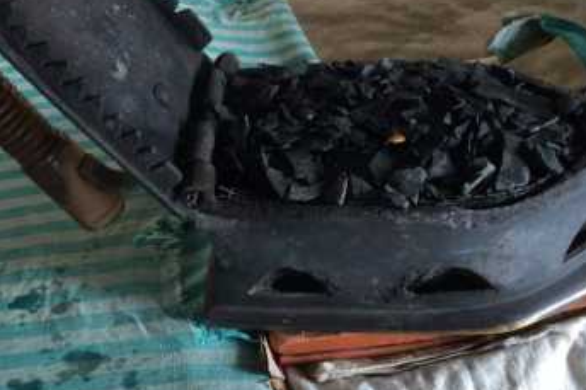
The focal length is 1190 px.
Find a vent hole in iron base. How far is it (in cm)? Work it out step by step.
Location: (450, 281)
Opposite edges: (409, 286), (488, 281)
Size in the image = √((488 − 409)² + (286 − 281)²) = 79 px
Physical size ≈ 3.4 cm
Depth = focal length × physical size ÷ size in the image = 1190 × 3.4 ÷ 79 = 51.2 cm
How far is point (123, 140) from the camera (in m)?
0.51
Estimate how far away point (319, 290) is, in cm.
51.8
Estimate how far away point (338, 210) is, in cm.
49.1
